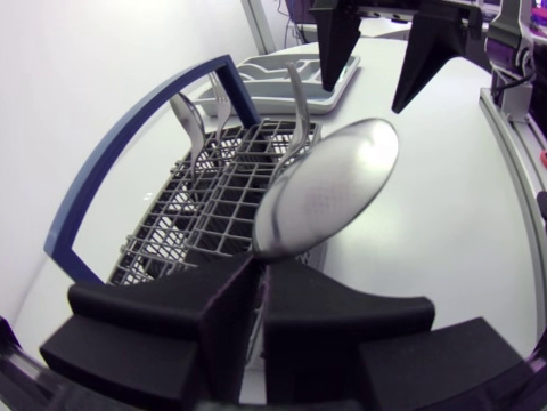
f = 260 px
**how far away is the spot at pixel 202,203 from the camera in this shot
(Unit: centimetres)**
The depth is 20.6 centimetres.

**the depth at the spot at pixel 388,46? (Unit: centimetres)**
Looks like 65.7 centimetres.

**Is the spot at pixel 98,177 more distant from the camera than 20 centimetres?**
no

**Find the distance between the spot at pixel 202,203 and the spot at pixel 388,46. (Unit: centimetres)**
Approximately 80.1 centimetres.

